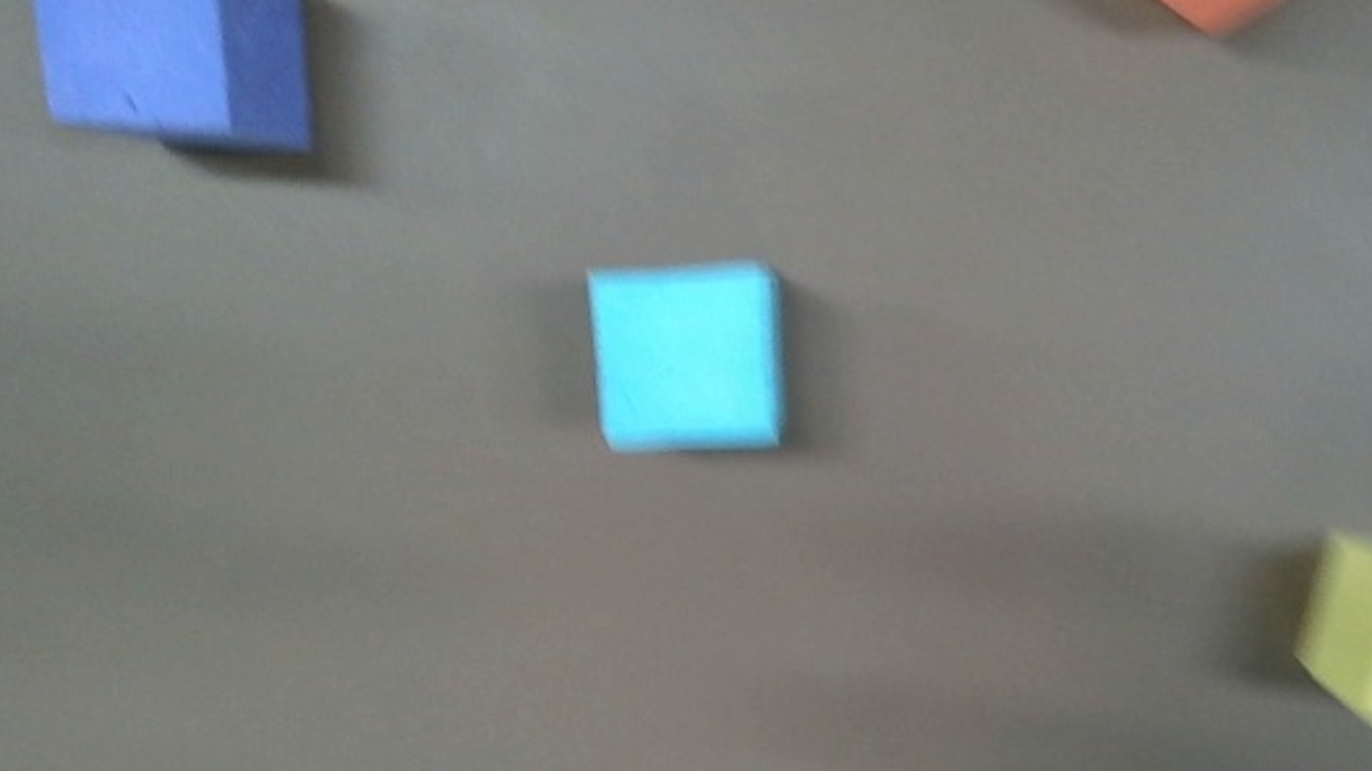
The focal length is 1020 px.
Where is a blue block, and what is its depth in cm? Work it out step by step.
Location: (688, 359)
Edge pixels: (683, 267), (692, 450)
Size in pixels = √((692 − 683)² + (450 − 267)²) = 183 px
Actual size ≈ 6.4 cm
Depth = focal length × actual size / size in pixels = 1020 × 6.4 / 183 = 35.7 cm
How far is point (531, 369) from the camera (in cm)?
41.9
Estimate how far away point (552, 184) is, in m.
0.401
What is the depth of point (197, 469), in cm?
43.4
